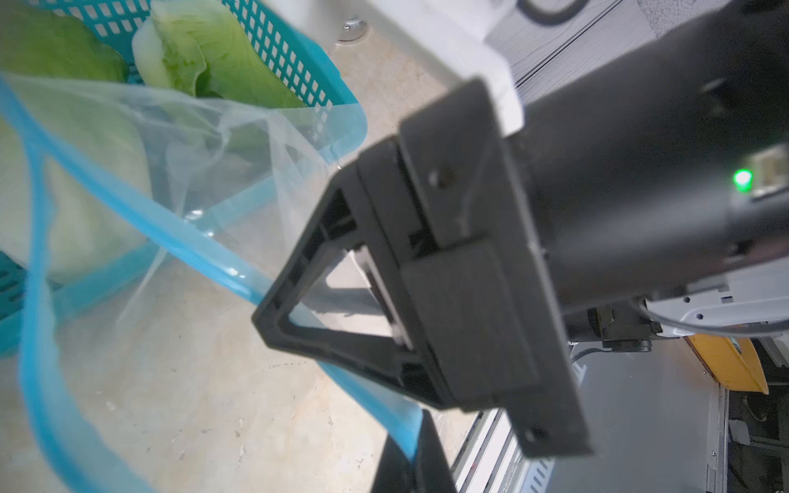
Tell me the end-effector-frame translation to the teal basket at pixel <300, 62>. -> 9.3 cm left, 12.5 cm up, 23.3 cm forward
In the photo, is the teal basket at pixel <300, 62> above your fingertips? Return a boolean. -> True
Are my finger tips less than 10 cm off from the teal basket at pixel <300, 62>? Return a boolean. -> False
